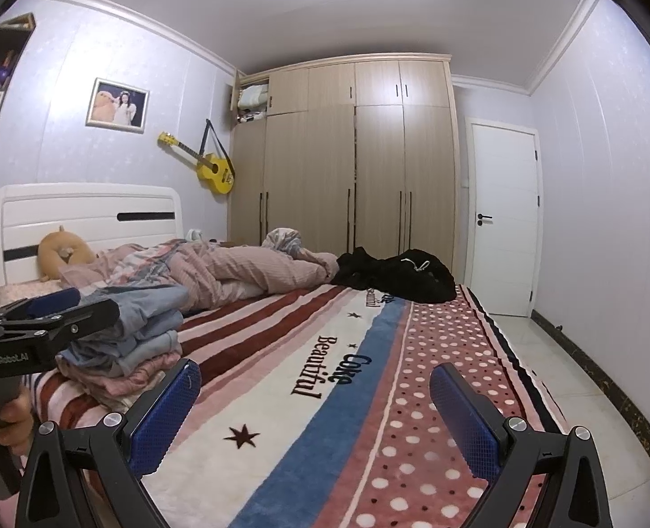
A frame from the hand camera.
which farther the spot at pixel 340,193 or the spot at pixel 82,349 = The spot at pixel 340,193
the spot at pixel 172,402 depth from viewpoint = 8.0 cm
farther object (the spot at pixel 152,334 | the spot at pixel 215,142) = The spot at pixel 215,142
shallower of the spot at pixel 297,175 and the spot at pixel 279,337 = The spot at pixel 279,337
